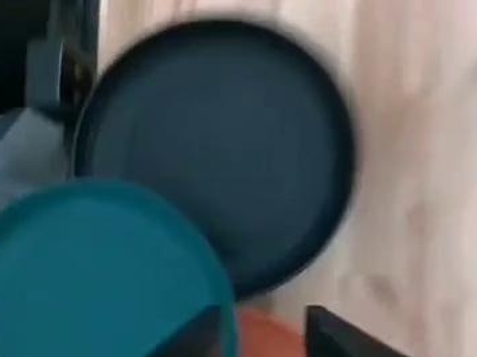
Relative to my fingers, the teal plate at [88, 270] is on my left.
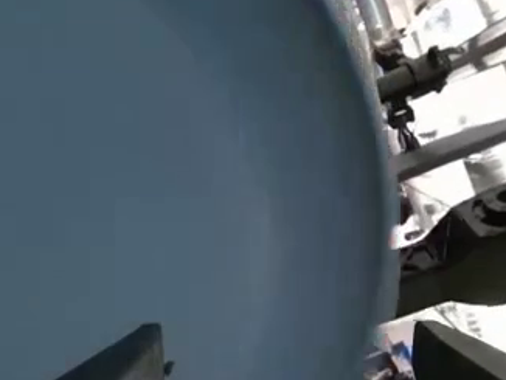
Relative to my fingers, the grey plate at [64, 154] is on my left.
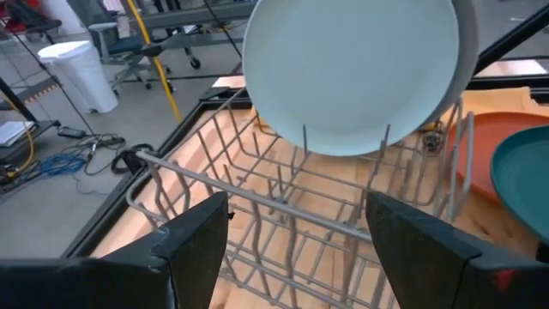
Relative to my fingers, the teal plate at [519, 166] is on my right.
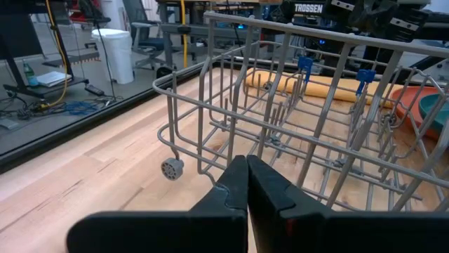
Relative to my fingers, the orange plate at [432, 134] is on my right.
